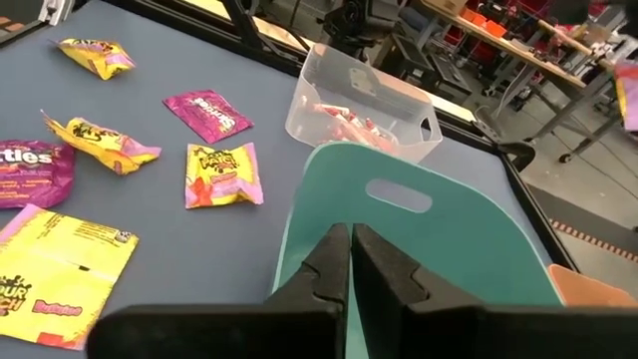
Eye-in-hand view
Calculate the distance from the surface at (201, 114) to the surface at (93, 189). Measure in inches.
5.9 in
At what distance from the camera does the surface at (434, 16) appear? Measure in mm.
2715 mm
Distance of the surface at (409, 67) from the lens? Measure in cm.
203.6 cm
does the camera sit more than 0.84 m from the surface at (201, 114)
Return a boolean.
false
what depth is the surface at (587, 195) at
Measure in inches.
116.5 in
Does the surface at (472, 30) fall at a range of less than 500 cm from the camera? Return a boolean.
true
